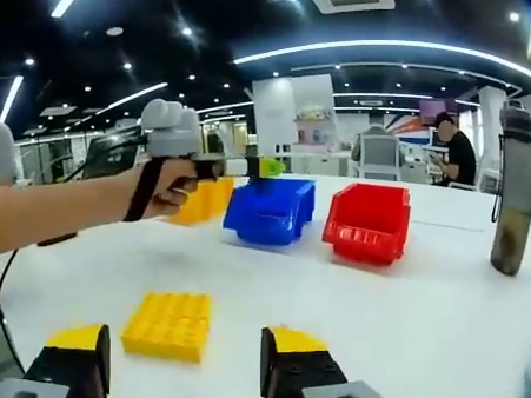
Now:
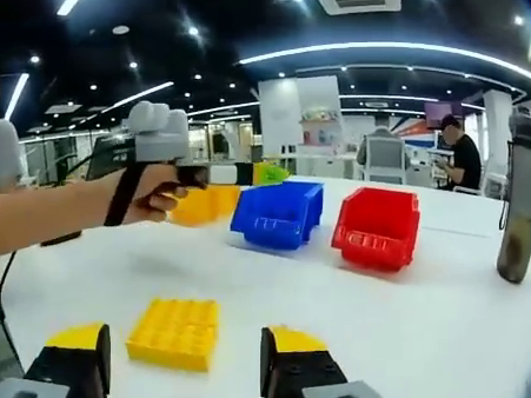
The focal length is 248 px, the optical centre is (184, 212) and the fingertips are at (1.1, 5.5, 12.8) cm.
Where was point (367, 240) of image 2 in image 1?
[359, 235]
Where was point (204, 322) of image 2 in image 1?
[197, 314]
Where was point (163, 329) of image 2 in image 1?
[156, 322]
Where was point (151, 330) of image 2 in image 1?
[145, 323]
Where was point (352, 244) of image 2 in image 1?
[343, 238]
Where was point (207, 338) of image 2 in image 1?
[200, 330]
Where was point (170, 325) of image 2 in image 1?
[164, 318]
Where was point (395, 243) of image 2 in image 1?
[386, 237]
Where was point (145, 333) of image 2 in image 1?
[139, 326]
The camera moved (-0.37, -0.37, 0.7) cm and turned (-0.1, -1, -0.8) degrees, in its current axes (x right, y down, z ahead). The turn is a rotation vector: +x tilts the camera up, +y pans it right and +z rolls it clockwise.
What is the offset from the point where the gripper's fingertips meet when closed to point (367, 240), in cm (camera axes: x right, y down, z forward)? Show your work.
In image 1: (359, 235)
Lens distortion: too large to triangulate
Estimated depth ≈ 24.2 cm
Right of the camera ≈ 22.4 cm
Down from the camera ≈ 3.5 cm
Offset = (right, down, depth) - fingertips = (22.4, 3.5, 24.2) - (1.1, 5.5, 12.8) = (21.3, -2.0, 11.4) cm
Would closing now pinch that exact spot? no
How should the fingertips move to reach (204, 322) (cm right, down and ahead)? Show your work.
In image 1: (197, 314)
Lens distortion: small
Corrected for the turn = (197, 314) rotated by (0.1, 1, 0.8) degrees = (200, 314)
Parallax in y = 314 - 322 = -8 px, too small to triangulate
Estimated depth ≈ 18.3 cm
Right of the camera ≈ 1.5 cm
Down from the camera ≈ 8.7 cm
Offset = (right, down, depth) - fingertips = (1.5, 8.7, 18.3) - (1.1, 5.5, 12.8) = (0.4, 3.2, 5.5) cm
Would closing now pinch that exact spot? no
